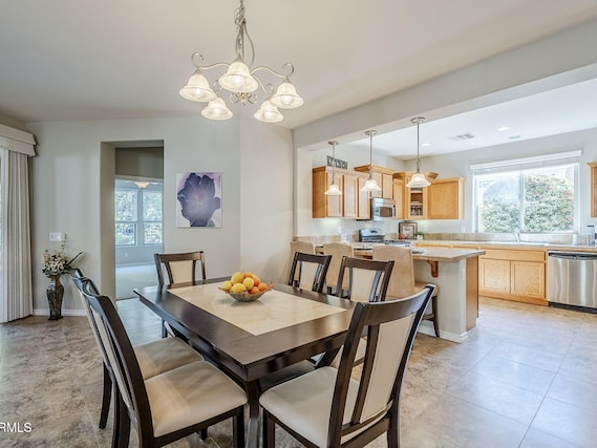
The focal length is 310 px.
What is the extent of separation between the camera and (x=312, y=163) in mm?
4999

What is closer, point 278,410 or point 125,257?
point 278,410

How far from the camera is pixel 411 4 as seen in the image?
2004 millimetres

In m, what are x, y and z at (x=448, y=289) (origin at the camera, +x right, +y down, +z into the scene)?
(1.64, 0.71, 3.39)

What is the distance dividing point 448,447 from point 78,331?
12.7ft

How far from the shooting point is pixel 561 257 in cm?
449

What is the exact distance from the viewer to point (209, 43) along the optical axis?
2424 mm

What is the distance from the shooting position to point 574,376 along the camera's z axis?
2541 mm

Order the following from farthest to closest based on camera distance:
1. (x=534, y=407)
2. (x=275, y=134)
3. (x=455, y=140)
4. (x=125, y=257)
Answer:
1. (x=125, y=257)
2. (x=455, y=140)
3. (x=275, y=134)
4. (x=534, y=407)

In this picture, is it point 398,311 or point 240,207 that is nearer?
point 398,311

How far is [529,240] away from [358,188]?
317cm

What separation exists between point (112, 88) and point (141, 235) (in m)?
7.00

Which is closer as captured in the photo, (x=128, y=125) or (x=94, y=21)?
(x=94, y=21)

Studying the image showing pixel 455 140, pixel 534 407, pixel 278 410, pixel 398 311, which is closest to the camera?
pixel 398 311

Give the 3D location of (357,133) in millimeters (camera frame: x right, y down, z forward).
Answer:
(746, -1152, 3925)

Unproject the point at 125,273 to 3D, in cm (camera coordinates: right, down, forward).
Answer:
(-443, 126, 771)

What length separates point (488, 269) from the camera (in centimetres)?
521

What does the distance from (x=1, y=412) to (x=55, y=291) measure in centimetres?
227

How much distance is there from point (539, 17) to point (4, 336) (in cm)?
575

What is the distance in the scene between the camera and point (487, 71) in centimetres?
269

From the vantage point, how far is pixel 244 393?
1.46 meters

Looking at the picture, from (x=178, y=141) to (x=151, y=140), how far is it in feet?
1.31

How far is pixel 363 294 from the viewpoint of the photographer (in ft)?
7.57
